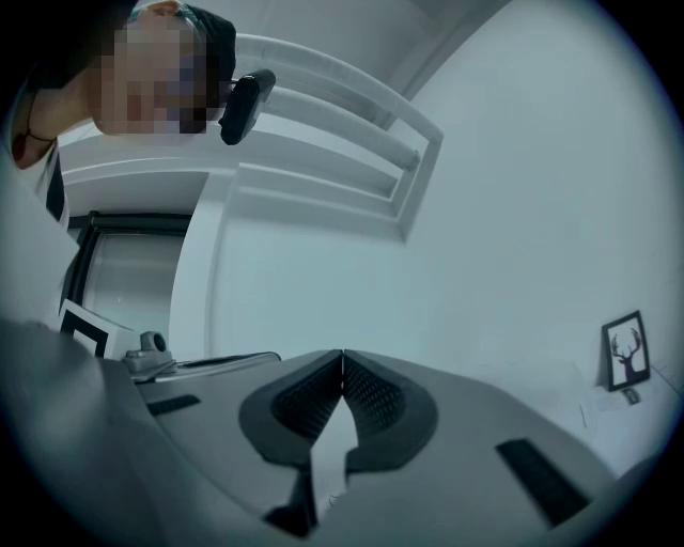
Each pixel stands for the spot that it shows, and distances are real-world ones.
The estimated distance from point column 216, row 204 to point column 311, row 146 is 49 cm.
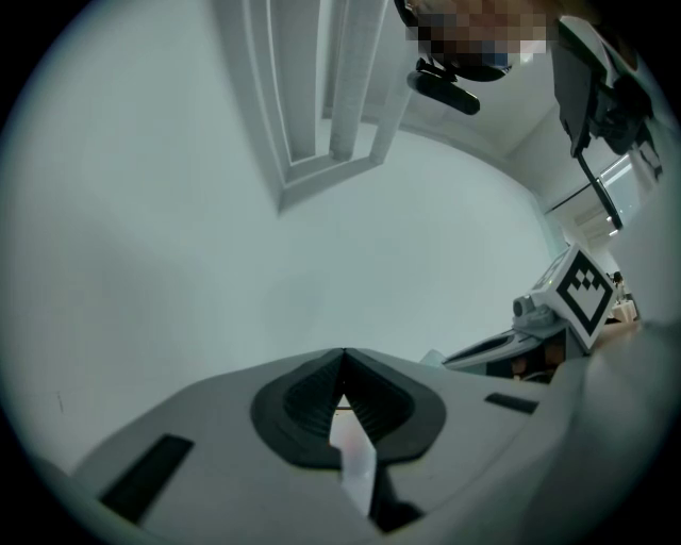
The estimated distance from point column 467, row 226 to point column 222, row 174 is 104 cm.
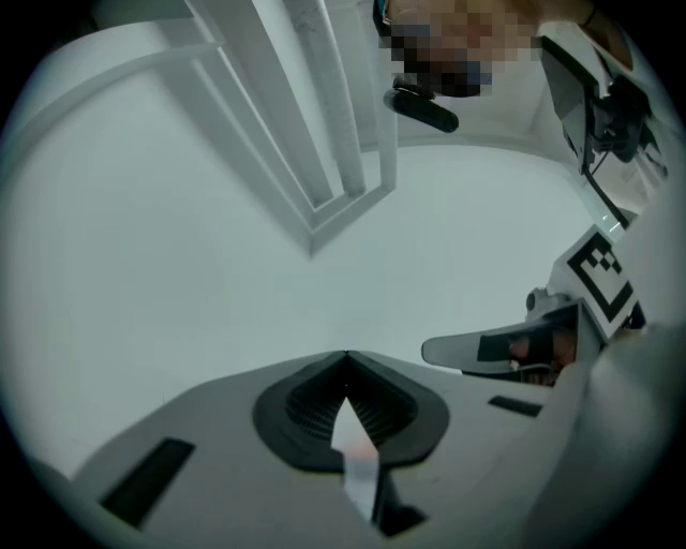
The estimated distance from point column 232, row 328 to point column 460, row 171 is 132 cm.
